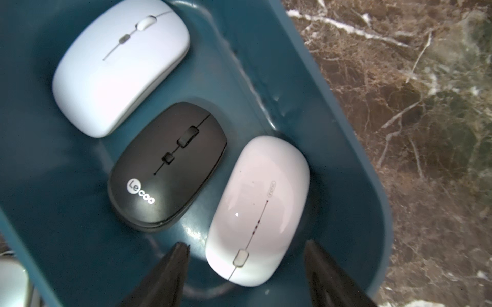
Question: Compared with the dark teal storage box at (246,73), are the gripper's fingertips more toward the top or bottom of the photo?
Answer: bottom

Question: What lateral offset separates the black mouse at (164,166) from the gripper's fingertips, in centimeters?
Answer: left by 5 cm

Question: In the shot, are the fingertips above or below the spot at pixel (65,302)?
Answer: above

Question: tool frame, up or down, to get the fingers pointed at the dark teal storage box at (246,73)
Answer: up

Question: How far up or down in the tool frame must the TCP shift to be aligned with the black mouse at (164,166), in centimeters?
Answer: up by 3 cm

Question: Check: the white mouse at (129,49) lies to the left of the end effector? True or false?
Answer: true

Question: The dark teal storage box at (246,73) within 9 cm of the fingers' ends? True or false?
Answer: false

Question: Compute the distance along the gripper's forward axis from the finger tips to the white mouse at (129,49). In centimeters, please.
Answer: ~8 cm

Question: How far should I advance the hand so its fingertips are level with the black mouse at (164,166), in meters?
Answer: ~0.04 m

